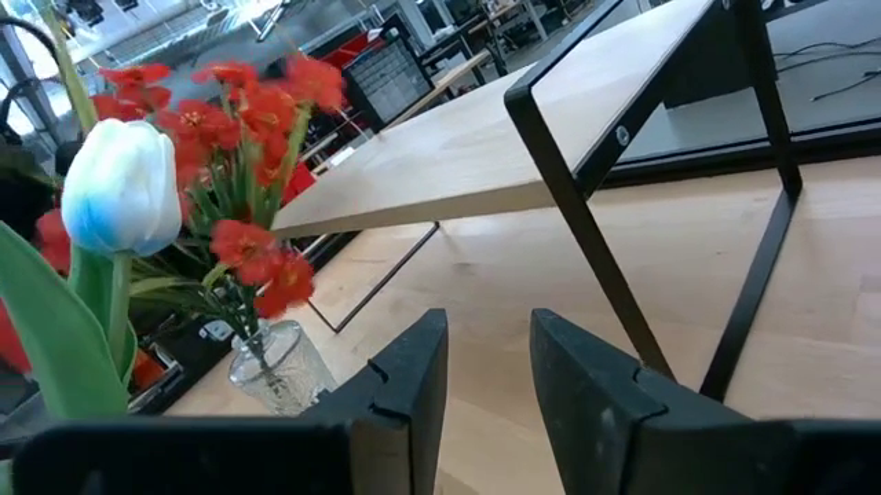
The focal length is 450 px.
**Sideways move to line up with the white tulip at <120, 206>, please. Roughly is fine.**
left by 11 centimetres

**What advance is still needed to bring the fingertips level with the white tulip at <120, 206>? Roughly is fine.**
4 centimetres

